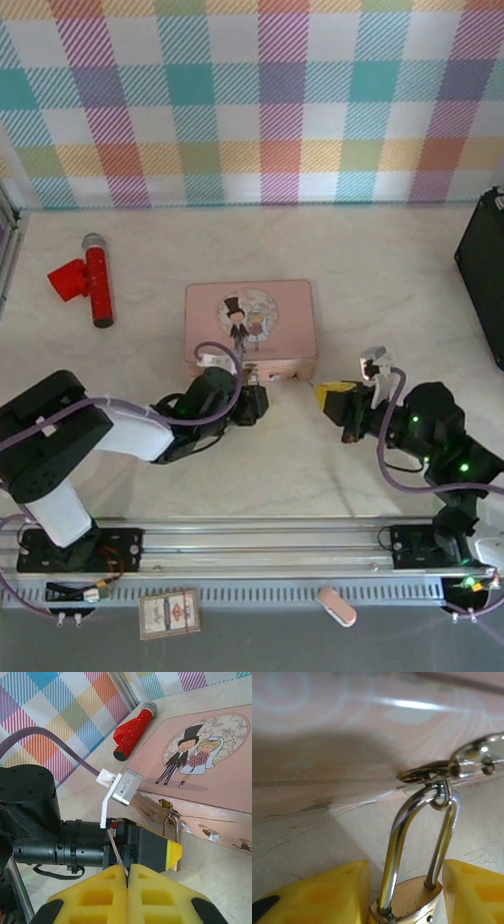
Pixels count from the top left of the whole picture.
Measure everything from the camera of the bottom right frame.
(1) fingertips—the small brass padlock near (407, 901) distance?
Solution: 12 millimeters.
